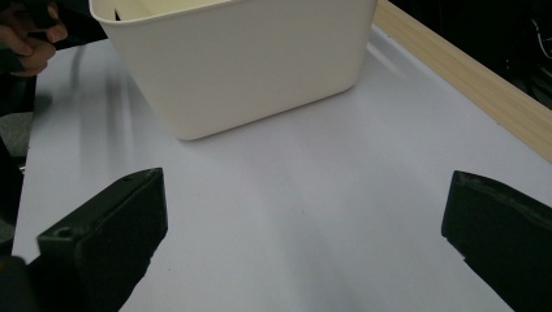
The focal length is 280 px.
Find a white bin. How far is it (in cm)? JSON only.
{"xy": [231, 61], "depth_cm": 25.1}
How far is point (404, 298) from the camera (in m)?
0.215
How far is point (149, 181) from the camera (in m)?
0.078
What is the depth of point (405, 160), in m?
0.293
